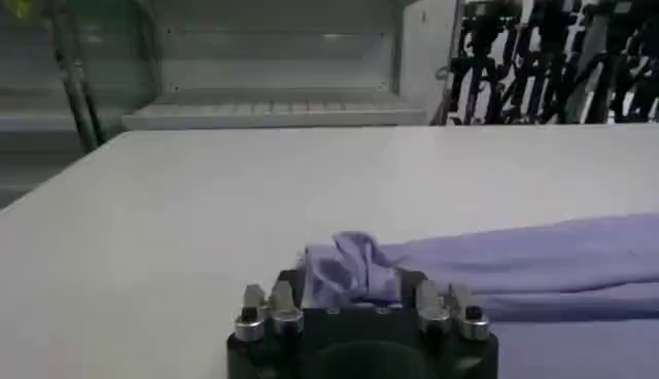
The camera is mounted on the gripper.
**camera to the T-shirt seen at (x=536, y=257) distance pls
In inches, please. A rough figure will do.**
12 inches

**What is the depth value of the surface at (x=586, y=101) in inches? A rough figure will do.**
54 inches

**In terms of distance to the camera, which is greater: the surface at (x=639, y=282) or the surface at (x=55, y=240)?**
the surface at (x=55, y=240)

